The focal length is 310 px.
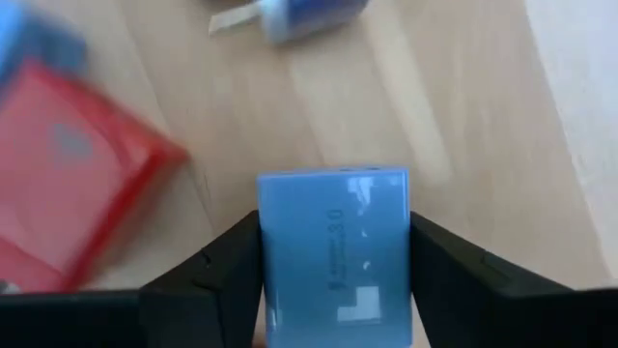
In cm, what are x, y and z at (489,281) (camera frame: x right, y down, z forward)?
(3.5, 2.1, 6.1)

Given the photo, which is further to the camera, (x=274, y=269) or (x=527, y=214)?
(x=527, y=214)

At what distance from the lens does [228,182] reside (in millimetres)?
119

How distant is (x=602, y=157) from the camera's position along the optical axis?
0.126 m

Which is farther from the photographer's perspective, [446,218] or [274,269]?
[446,218]

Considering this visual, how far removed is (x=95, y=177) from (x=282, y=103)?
0.213 feet

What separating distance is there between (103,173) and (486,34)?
5.57 inches

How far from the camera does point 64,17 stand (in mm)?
113

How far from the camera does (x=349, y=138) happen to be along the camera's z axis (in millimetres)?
120

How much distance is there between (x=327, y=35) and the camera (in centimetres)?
11.8

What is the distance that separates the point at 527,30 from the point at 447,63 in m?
0.035

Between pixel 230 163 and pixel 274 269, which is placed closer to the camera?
pixel 274 269

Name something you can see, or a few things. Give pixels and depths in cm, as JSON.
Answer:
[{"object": "light blue block", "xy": [335, 252], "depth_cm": 8.8}, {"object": "red packet", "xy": [58, 202], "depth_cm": 8.6}]

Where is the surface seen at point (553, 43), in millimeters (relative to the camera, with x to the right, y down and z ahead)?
(97, -51, 122)

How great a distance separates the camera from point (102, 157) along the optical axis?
8.6 centimetres

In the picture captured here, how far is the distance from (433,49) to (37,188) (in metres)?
0.138

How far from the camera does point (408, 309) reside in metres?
0.090

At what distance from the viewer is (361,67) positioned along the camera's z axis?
119 mm
